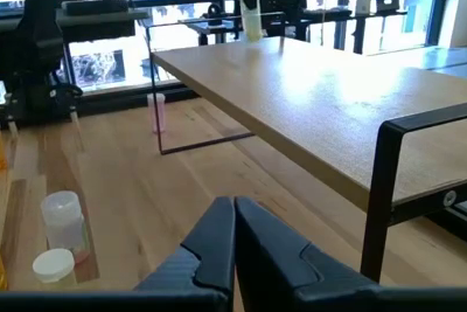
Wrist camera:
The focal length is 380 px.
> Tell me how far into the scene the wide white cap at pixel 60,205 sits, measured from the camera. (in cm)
roughly 32.4 cm
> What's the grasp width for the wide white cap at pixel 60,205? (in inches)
roughly 1.2 in
